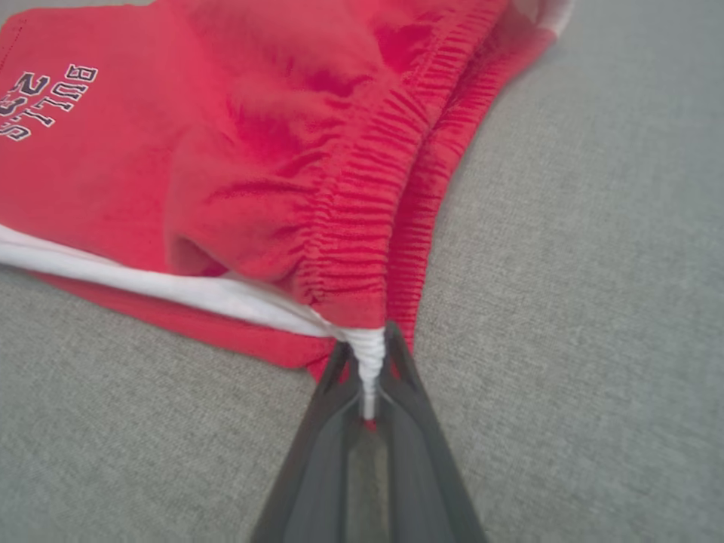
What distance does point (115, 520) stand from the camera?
0.093 meters

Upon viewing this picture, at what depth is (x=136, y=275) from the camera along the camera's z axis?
117mm

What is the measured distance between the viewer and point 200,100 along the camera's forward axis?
0.491ft

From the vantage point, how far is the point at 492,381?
0.317 feet

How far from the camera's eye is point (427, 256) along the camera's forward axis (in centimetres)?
11.6

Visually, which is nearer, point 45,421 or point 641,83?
point 45,421

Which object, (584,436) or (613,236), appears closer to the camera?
(584,436)

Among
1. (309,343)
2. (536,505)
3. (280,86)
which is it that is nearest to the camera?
(536,505)

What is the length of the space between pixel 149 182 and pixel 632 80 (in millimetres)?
198

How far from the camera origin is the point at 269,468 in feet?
0.305

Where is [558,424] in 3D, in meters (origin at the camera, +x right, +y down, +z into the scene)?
(0.048, 0.037, 0.090)

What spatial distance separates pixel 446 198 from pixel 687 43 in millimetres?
152

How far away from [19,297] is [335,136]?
0.126 metres

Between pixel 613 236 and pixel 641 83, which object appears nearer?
pixel 613 236

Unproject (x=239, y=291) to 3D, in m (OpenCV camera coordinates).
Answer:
(-0.036, 0.006, 0.109)

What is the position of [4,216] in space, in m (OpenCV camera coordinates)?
(-0.139, -0.021, 0.141)

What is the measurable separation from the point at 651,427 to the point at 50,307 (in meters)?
0.181

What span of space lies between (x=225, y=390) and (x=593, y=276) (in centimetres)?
11.1

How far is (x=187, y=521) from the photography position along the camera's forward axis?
9.0cm

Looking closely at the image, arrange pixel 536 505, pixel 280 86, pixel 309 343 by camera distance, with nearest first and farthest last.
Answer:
pixel 536 505, pixel 309 343, pixel 280 86

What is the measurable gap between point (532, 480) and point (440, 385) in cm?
2.9

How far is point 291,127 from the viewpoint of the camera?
0.111 metres

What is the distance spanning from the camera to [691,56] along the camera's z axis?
15.9 centimetres
